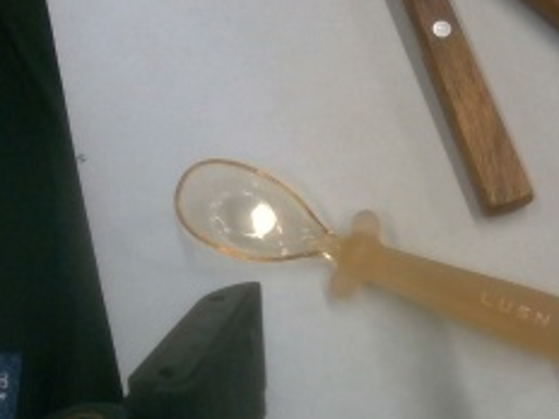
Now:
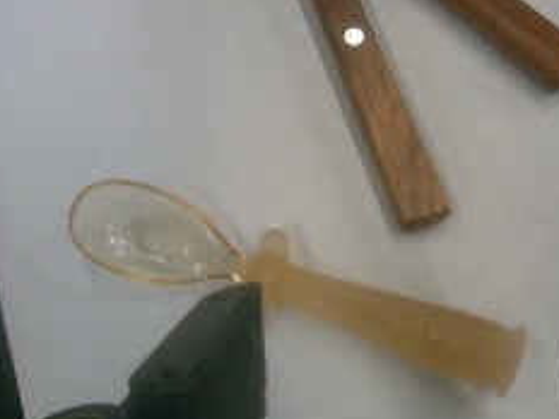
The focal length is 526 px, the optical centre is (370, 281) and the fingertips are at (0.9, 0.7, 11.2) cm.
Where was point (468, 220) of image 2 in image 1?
[547, 206]
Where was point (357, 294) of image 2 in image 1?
[445, 273]
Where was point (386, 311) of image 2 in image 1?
[476, 290]
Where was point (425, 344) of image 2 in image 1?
[515, 322]
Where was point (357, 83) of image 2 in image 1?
[445, 73]
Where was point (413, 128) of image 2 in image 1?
[498, 118]
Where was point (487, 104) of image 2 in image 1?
out of view
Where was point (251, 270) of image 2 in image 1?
[344, 249]
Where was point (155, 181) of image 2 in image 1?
[252, 162]
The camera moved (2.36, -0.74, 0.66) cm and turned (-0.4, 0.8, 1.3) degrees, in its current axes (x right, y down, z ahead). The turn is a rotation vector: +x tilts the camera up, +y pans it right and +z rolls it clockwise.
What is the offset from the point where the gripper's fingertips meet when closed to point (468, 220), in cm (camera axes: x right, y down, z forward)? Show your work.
In image 1: (547, 206)
Lens distortion: small
Corrected for the turn = (547, 206) rotated by (0.4, -0.8, -1.3) degrees = (537, 199)
Parallax in x = 537 − 468 = 69 px
Pixels from centre = 537 − 370 = 167 px
Depth = (focal length × move right − pixels from centre × move ahead) / parallax = (526 × 2.36 − 167 × 0.66) / 69 = (1241.36 − 110.22) / 69 = 1131.14 / 69 = 16.4 cm
Right of the camera = (x − centre x) × depth / focal length = (468 − 370) × 16.4 / 526 = 3.1 cm
Down from the camera = (y − centre y) × depth / focal length = (220 − 281) × 16.4 / 526 = -1.9 cm
From the fingertips = (right, down, depth) − fingertips = (3.1, -1.9, 16.4) − (0.9, 0.7, 11.2) = (2.2, -2.6, 5.2) cm
Would the fingertips close on that exact spot? no
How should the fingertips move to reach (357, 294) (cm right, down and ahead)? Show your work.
In image 1: (445, 273)
Lens distortion: small
Corrected for the turn = (445, 273) rotated by (0.4, -0.8, -1.3) degrees = (437, 268)
Parallax in x = 437 − 357 = 80 px
Pixels from centre = 437 − 370 = 67 px
Depth = (focal length × move right − pixels from centre × move ahead) / parallax = (526 × 2.36 − 67 × 0.66) / 80 = (1241.36 − 44.22) / 80 = 1197.14 / 80 = 15.0 cm
Right of the camera = (x − centre x) × depth / focal length = (357 − 370) × 15.0 / 526 = -0.4 cm
Down from the camera = (y − centre y) × depth / focal length = (294 − 281) × 15.0 / 526 = 0.4 cm
From the fingertips = (right, down, depth) − fingertips = (-0.4, 0.4, 15.0) − (0.9, 0.7, 11.2) = (-1.3, -0.3, 3.8) cm
Would the fingertips close on that exact spot? no
